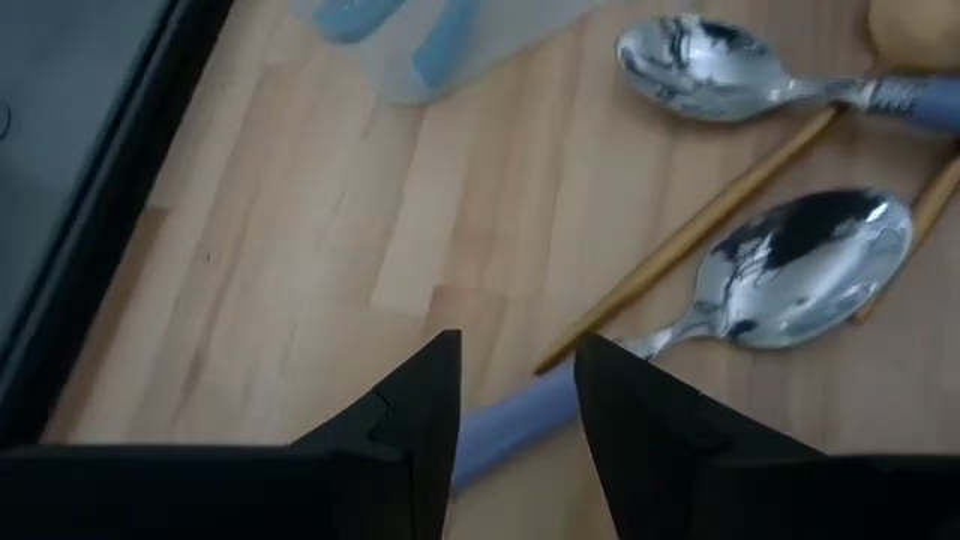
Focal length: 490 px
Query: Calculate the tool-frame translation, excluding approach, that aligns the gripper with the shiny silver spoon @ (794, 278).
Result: 70 mm right, then 12 mm up
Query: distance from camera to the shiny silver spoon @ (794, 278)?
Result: 124 mm
